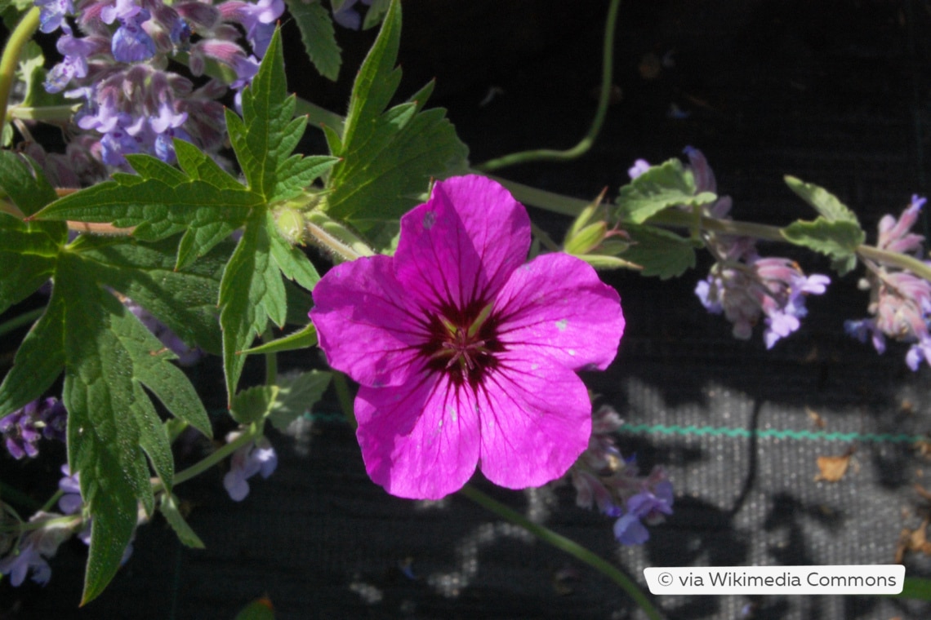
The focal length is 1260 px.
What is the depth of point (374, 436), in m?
0.15
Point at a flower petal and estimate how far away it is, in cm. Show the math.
Pixel: (462, 242)
Endpoints: (407, 292), (512, 196)
Size in pixels = √((512 − 407)² + (292 − 196)²) = 142 px
Physical size ≈ 1.7 cm
Distance = focal length × physical size ÷ size in pixels = 1260 × 1.7 ÷ 142 = 15.1 cm
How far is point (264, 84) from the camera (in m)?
0.15
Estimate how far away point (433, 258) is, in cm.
15.2
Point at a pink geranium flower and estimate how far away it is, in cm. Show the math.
Pixel: (466, 345)
Endpoints: (456, 178), (489, 479)
Size in pixels = √((489 − 456)² + (479 − 178)²) = 303 px
Physical size ≈ 3.7 cm
Distance = focal length × physical size ÷ size in pixels = 1260 × 3.7 ÷ 303 = 15.4 cm
